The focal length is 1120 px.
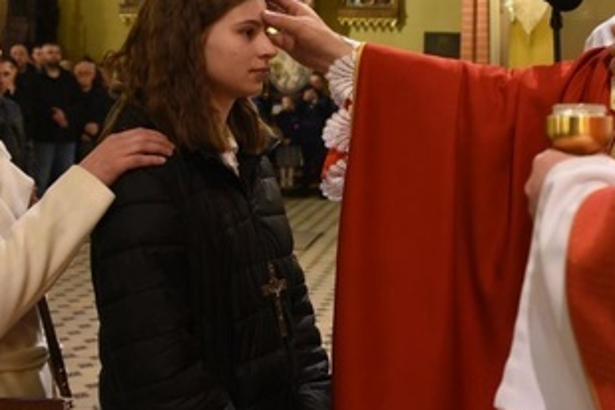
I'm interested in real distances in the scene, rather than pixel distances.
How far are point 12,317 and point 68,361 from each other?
4.59m

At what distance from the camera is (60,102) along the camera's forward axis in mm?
10822

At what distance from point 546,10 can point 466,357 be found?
796 centimetres

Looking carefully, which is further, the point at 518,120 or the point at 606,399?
the point at 518,120

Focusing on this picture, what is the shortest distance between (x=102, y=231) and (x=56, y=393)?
641 mm

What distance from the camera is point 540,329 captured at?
1246mm

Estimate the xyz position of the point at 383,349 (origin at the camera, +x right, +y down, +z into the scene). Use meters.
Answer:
(0.14, 0.26, 2.07)

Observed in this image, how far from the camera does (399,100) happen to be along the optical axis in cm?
211

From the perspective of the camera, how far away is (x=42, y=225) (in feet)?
6.32

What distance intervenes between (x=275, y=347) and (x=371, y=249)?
0.84ft

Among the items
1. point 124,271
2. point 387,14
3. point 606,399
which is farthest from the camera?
point 387,14

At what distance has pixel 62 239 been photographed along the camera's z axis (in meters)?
1.92

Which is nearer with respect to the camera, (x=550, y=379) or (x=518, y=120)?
(x=550, y=379)

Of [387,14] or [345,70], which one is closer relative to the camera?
[345,70]

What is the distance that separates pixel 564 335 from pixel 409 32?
15.7 meters

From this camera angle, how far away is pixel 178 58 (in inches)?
80.9

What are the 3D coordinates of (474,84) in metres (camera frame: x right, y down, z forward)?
(0.32, -0.23, 2.10)

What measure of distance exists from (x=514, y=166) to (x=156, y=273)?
667 millimetres

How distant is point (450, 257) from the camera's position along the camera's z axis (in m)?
2.05

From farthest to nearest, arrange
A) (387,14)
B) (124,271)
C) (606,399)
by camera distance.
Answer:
(387,14), (124,271), (606,399)

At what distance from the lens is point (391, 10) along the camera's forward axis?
1653 cm

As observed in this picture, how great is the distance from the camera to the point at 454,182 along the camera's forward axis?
2070 mm

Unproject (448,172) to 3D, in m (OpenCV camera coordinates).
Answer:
(0.26, -0.06, 2.07)
